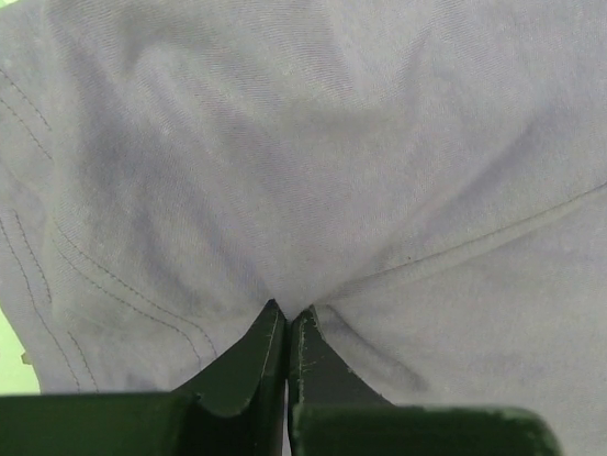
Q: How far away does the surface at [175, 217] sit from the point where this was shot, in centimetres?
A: Somewhere near 14.3cm.
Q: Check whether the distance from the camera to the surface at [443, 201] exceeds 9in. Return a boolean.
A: False
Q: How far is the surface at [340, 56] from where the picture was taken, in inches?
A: 5.0in or so.
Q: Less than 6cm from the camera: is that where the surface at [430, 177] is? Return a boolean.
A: False
